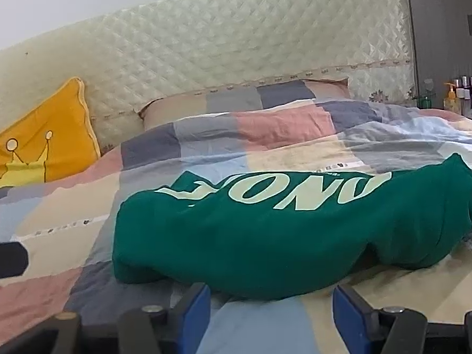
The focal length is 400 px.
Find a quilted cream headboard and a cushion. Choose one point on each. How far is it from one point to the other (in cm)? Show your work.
Quilted cream headboard: pixel (306, 25), depth ≈ 129.2 cm
Cushion: pixel (232, 99), depth ≈ 123.1 cm
Offset across the image ≈ 38.2 cm
Depth offset = 129.2 - 123.1 = 6.1 cm
Straight-line distance = sqrt(offset across the image^2 + depth offset^2) = sqrt(38.2^2 + 6.1^2) = 38.7 cm
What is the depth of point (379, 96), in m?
1.400
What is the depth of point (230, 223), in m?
0.494
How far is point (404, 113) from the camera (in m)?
1.079
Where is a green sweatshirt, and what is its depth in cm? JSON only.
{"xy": [276, 234], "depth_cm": 46.5}
